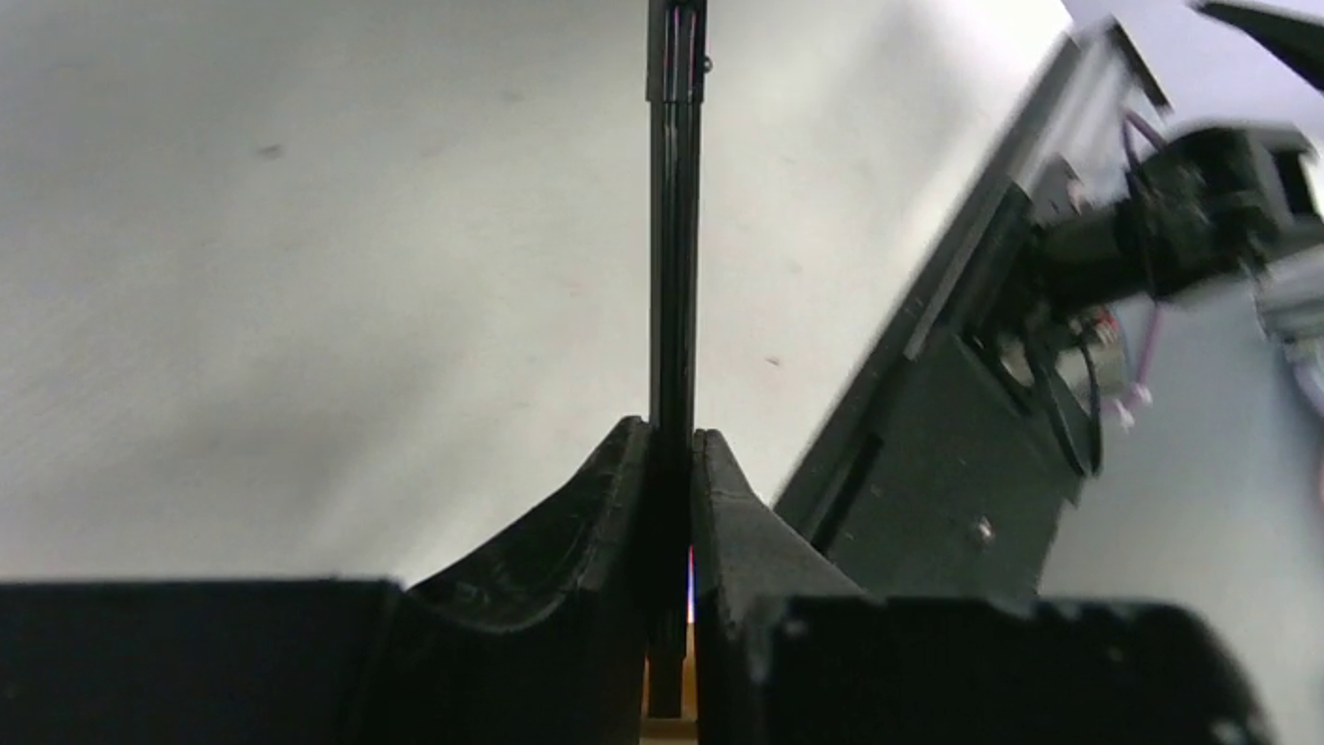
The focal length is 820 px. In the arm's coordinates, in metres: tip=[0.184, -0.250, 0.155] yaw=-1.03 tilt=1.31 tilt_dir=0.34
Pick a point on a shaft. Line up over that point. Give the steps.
Shaft: at (676, 170)
Spot straight below the gripper: (422, 526)
Gap right in the picture ≈ -0.026 m, after correcting for the viewing angle (in raw pixels, the point is right of the landing spot)
Gap up in the picture ≈ 0.028 m
Picture right, in the arm's axes = (cos(yaw), sin(yaw)) = (cos(-1.03), sin(-1.03)) = (0.515, -0.857)
Picture up, in the arm's axes = (-sin(yaw), cos(yaw)) = (0.857, 0.515)
Move = gap right · picture right + gap up · picture up = -0.026 · (0.515, -0.857) + 0.028 · (0.857, 0.515) = (0.011, 0.037) m
Target = tip + move = (0.184, -0.250) + (0.011, 0.037) = (0.195, -0.213) m
Distance to move = √(0.011² + 0.037²) = 0.039 m
Lined up already (within 0.02 m)? 0.039 ≥ 0.02, so no
